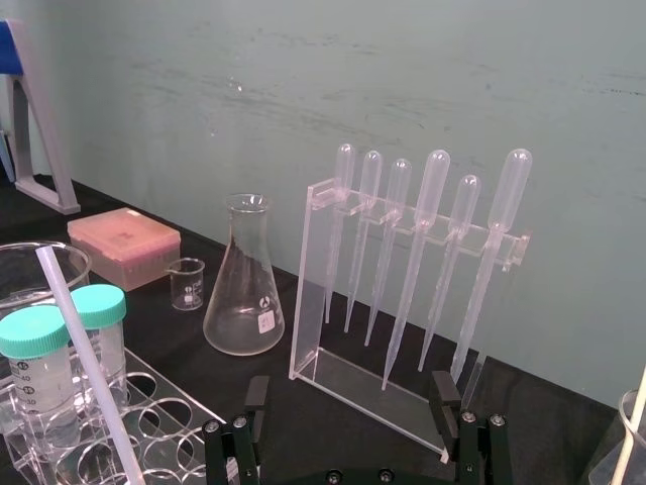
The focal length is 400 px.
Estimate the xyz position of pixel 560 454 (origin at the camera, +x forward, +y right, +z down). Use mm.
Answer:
(329, 195, 172)

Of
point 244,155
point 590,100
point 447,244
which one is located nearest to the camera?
point 447,244

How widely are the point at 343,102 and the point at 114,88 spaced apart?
711 millimetres

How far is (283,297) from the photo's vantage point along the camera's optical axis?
498 millimetres

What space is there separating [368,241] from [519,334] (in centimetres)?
30.4

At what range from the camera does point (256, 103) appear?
82.1 centimetres

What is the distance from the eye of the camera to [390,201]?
11.07 inches

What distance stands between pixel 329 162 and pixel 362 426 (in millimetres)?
544

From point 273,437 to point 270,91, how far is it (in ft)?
2.201

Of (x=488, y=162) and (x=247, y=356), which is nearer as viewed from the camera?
(x=247, y=356)

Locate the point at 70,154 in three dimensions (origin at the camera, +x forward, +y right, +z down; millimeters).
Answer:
(1298, -846, -312)

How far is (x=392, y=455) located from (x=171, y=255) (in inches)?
13.87

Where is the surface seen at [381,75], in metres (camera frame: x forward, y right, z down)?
(0.663, 0.090, -0.291)

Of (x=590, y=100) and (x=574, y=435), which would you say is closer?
(x=574, y=435)

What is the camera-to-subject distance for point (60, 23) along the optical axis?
1.089m

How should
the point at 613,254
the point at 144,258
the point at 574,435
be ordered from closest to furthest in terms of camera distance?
1. the point at 574,435
2. the point at 144,258
3. the point at 613,254

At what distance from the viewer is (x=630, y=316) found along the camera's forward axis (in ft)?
1.898

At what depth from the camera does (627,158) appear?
52.2 cm

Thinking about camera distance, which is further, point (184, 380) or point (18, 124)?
point (18, 124)

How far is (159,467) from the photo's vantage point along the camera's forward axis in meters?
0.278

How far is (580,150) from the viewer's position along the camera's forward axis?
1.797ft

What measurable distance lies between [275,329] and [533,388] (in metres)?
0.267

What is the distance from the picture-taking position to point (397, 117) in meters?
0.674
